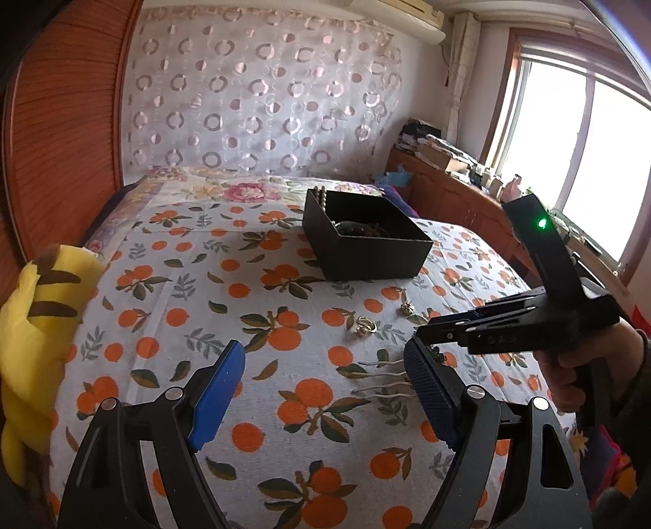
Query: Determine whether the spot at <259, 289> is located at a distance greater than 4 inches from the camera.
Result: Yes
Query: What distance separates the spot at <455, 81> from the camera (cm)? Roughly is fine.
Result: About 147 centimeters
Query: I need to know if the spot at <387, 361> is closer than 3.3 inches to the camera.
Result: No
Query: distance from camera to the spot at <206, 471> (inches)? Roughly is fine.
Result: About 4 inches
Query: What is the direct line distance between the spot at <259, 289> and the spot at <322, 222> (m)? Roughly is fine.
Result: About 0.10 meters
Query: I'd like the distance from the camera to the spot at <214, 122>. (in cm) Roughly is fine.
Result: About 154 centimeters
